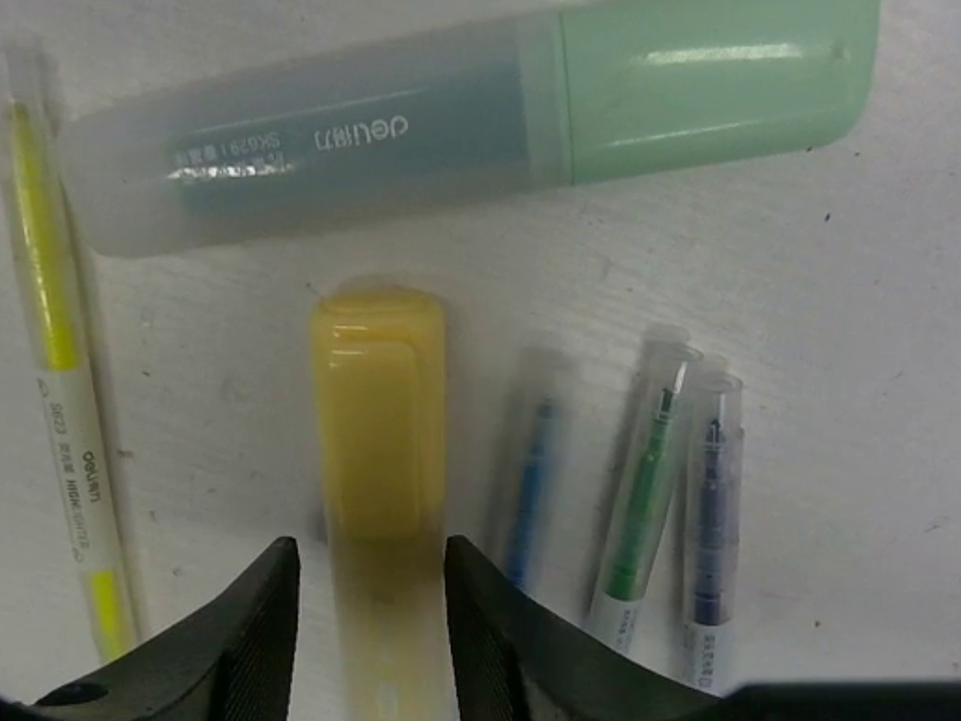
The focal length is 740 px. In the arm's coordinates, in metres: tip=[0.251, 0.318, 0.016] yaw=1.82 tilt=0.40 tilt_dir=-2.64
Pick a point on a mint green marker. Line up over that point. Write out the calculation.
Mint green marker: pixel (477, 108)
Where the gripper would land: (373, 535)
Offset right in the image ≈ 0.016 m
Offset up in the image ≈ 0.079 m
Image right, in the arm's axes = (cos(yaw), sin(yaw)) = (cos(1.82), sin(1.82)) = (-0.247, 0.969)
Image up, in the arm's axes = (-sin(yaw), cos(yaw)) = (-0.969, -0.247)
Move = offset right * image right + offset up * image up = 0.016 * (-0.247, 0.969) + 0.079 * (-0.969, -0.247) = (-0.081, -0.004) m
Target = tip + move = (0.251, 0.318) + (-0.081, -0.004) = (0.170, 0.314) m
Distance to move = sqrt((-0.081)^2 + (-0.004)^2) = 0.081 m
Lined up already (within 0.02 m)? 0.081 >= 0.02, so no
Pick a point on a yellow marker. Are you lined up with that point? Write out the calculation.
Yellow marker: pixel (377, 511)
Where the gripper would land: (373, 535)
Offset right in the image ≈ 0.001 m
Offset up in the image ≈ 0.013 m
Image right, in the arm's axes = (cos(yaw), sin(yaw)) = (cos(1.82), sin(1.82)) = (-0.247, 0.969)
Image up, in the arm's axes = (-sin(yaw), cos(yaw)) = (-0.969, -0.247)
Move = offset right * image right + offset up * image up = 0.001 * (-0.247, 0.969) + 0.013 * (-0.969, -0.247) = (-0.013, -0.002) m
Target = tip + move = (0.251, 0.318) + (-0.013, -0.002) = (0.238, 0.316) m
Distance to move = sqrt((-0.013)^2 + (-0.002)^2) = 0.013 m
Lined up (within 0.02 m)? 0.013 < 0.02, so yes
